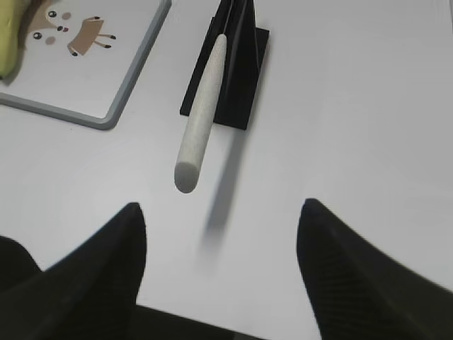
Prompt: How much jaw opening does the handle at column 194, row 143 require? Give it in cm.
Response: 1.8 cm

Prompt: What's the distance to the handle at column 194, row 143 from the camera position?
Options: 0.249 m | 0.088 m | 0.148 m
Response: 0.249 m

